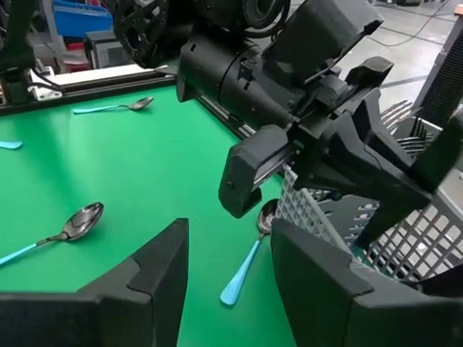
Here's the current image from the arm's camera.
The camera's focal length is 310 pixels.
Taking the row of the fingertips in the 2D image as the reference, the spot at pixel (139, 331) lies below it.
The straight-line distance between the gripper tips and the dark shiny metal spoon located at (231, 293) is 267 mm.
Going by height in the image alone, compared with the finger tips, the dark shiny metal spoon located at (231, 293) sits lower.
